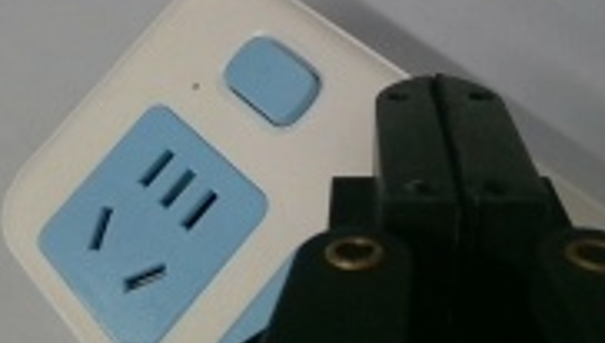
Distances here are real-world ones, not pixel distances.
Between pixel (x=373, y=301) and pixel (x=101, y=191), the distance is 8 centimetres.
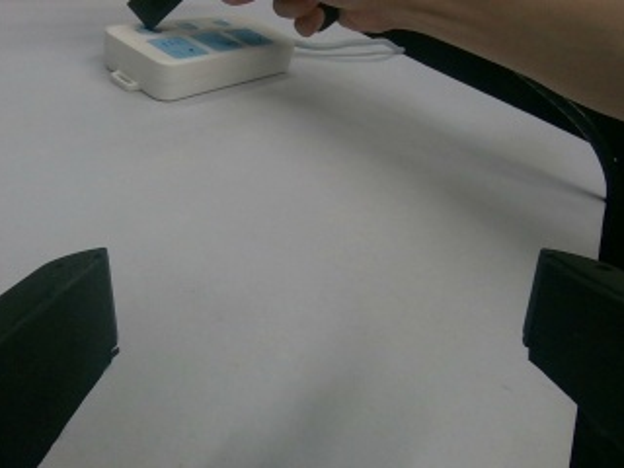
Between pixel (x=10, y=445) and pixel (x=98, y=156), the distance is 20 centimetres.
